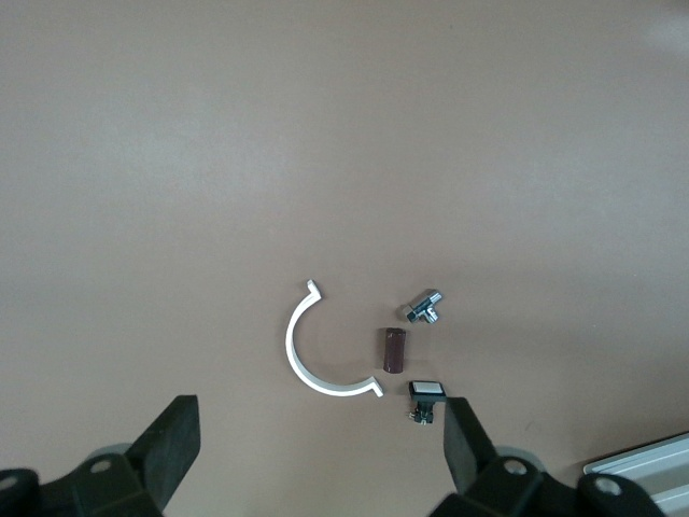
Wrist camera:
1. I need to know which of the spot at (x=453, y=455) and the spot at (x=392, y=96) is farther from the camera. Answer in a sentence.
The spot at (x=392, y=96) sits farther back.
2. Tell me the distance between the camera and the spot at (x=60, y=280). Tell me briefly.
Maybe 597 millimeters.
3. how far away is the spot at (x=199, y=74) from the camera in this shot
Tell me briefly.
Roughly 565 millimeters.
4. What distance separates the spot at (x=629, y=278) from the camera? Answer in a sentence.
I'd say 626 millimeters.
